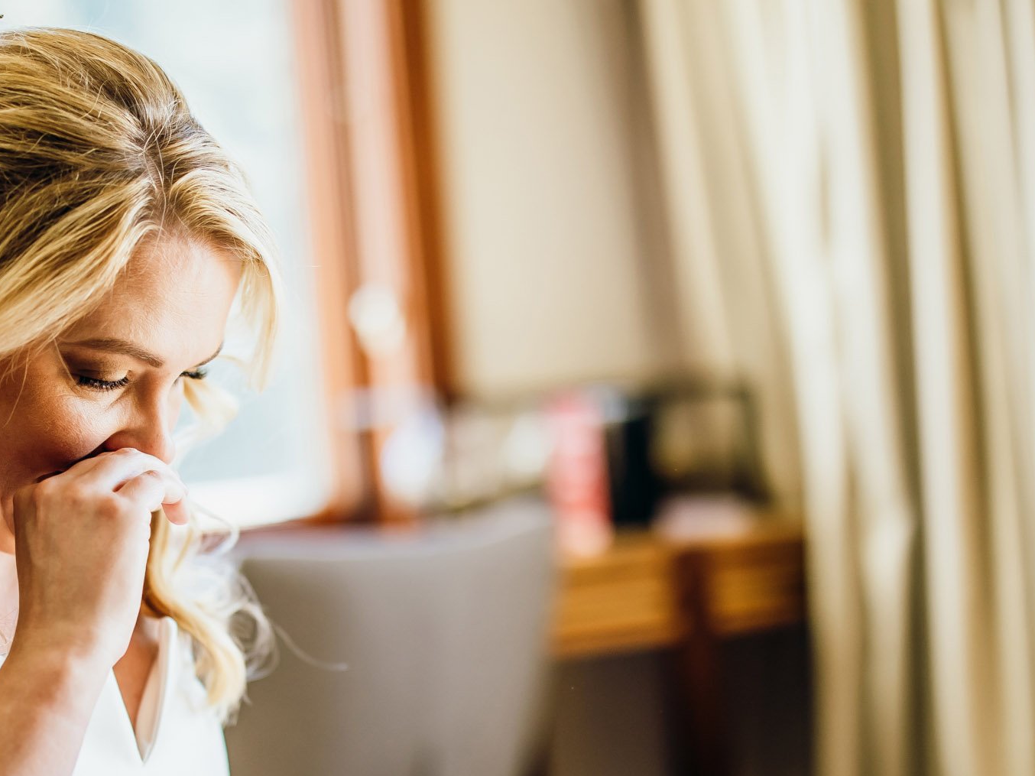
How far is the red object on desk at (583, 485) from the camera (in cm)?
203.7
